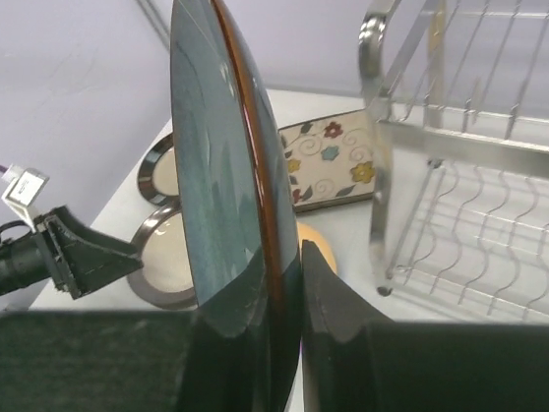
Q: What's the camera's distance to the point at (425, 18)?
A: 40.7 cm.
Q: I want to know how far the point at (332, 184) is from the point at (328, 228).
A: 8.6 cm.
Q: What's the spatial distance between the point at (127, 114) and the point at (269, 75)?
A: 37.4 cm.
